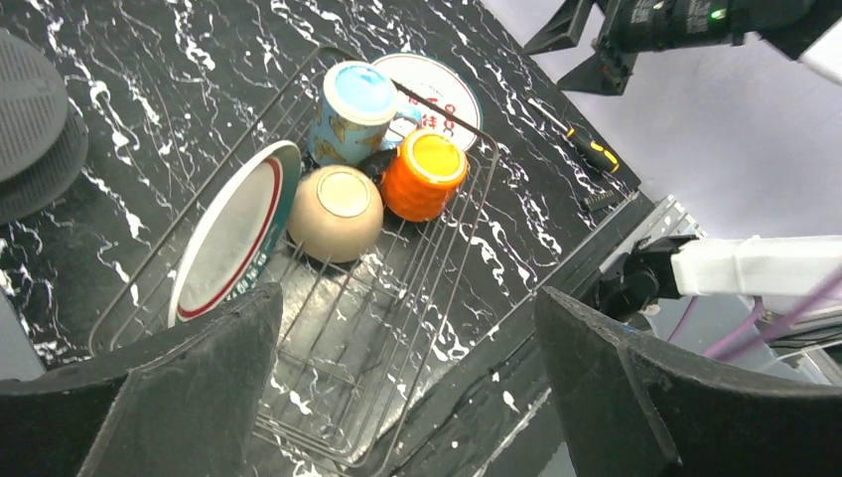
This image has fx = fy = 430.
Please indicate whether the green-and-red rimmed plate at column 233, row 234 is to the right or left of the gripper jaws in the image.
left
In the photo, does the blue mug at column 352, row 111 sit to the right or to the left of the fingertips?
left
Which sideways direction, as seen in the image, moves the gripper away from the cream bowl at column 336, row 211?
right
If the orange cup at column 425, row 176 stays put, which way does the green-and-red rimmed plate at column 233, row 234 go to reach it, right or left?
right
